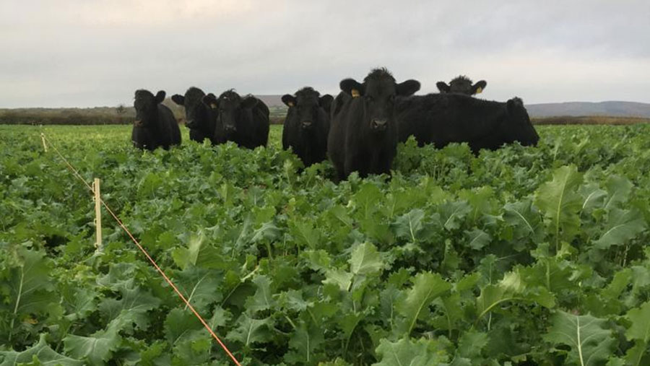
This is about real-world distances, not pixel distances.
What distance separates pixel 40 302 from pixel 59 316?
0.57 feet

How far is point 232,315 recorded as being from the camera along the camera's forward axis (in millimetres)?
3219

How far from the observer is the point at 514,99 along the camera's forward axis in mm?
14086

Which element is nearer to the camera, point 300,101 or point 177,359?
point 177,359

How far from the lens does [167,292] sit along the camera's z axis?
335 cm

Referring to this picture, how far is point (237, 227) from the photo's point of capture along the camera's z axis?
4781 millimetres

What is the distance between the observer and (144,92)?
58.5 feet

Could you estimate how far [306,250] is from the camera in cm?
424

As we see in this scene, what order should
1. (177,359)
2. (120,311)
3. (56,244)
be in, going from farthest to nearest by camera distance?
(56,244) → (120,311) → (177,359)

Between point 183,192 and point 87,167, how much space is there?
3.38 meters

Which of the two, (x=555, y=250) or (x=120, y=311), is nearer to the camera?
(x=120, y=311)

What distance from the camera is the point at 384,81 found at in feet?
32.7

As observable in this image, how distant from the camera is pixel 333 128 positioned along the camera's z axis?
37.4 ft

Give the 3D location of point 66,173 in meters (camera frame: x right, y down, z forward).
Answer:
(-4.10, -0.15, 9.09)

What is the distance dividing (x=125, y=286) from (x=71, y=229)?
3494mm

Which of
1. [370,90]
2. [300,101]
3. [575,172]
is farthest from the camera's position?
[300,101]

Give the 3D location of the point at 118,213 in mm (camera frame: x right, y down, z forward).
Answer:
(-2680, 394, 7457)

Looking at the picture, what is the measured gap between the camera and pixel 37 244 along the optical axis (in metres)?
5.68

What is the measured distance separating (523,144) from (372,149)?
17.8 feet

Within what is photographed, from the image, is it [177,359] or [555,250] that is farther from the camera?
[555,250]

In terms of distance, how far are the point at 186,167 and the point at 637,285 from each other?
892cm

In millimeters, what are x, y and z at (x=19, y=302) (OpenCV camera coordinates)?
(-1640, 643, 3076)

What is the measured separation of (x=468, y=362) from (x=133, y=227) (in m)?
4.02
